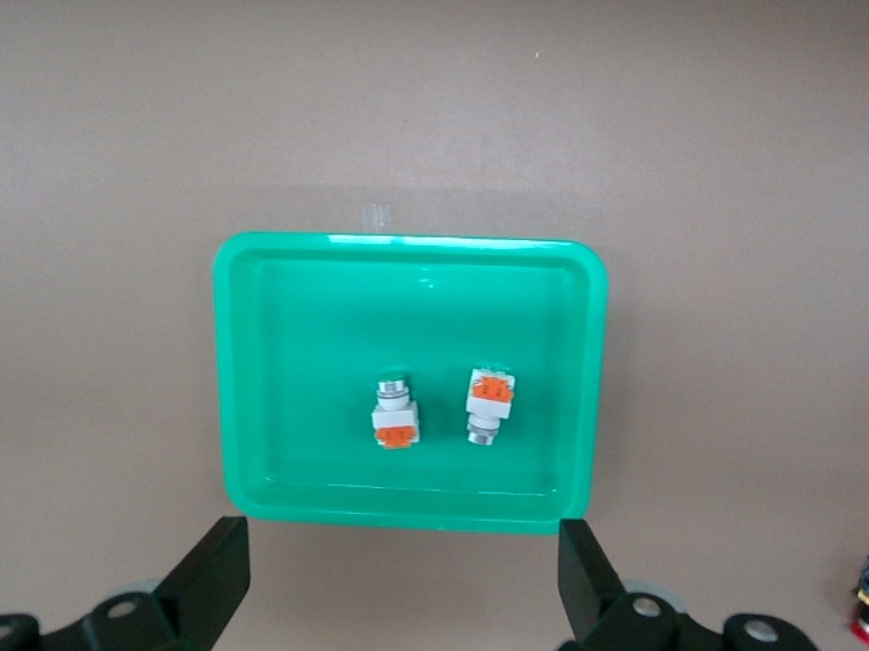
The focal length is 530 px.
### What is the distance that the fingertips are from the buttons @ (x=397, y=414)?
That's about 11.9 in.

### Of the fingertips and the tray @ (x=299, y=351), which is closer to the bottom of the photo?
The fingertips are nearer the bottom of the photo than the tray @ (x=299, y=351).

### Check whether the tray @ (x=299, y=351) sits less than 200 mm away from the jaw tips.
Nope.

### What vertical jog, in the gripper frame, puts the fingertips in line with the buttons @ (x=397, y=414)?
You'd move 1.5 in down.

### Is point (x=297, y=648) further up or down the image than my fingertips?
In the image, point (x=297, y=648) appears further down.

